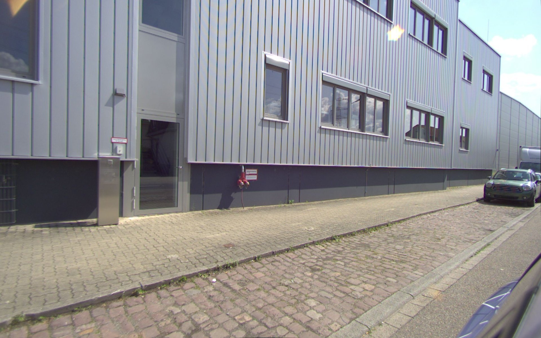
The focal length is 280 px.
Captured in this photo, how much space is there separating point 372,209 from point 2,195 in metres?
8.84

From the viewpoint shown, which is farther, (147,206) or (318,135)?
(318,135)

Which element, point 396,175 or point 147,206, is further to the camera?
point 396,175

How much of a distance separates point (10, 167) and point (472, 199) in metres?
15.7

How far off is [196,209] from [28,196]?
333 centimetres

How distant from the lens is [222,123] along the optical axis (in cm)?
735

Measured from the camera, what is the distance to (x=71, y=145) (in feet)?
17.3

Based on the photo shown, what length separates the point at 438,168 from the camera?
15.9 meters

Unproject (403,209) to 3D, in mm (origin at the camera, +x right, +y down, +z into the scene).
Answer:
(4338, 1327, 8912)

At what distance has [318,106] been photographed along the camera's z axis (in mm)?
9550

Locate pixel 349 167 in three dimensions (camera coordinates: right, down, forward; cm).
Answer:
(324, 7, 1093)

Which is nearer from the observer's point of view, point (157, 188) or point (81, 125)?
point (81, 125)

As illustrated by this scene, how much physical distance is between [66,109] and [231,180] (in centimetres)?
399

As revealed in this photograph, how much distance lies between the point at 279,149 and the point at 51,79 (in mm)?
5647

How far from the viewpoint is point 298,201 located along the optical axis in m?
9.36

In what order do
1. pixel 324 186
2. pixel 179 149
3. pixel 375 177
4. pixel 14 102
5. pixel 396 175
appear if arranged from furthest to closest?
pixel 396 175, pixel 375 177, pixel 324 186, pixel 179 149, pixel 14 102

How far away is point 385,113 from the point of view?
12349 millimetres

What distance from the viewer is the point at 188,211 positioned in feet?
23.0

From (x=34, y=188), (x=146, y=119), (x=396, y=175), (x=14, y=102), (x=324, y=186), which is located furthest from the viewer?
(x=396, y=175)

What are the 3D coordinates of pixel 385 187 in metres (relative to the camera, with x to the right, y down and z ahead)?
(5.40, 0.96, 12.67)

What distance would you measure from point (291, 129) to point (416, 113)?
38.7 feet

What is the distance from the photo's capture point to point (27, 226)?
5.13m

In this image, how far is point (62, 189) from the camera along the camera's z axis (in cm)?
544
